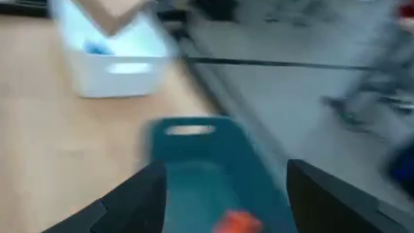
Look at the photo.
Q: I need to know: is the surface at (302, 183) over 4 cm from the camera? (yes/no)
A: Yes.
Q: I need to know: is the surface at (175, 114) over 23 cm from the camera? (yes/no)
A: Yes.
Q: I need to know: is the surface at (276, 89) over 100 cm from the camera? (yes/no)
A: Yes.
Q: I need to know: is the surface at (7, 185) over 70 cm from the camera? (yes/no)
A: No.
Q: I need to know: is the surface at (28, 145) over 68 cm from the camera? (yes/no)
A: No.
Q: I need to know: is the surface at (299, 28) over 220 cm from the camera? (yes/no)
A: Yes.
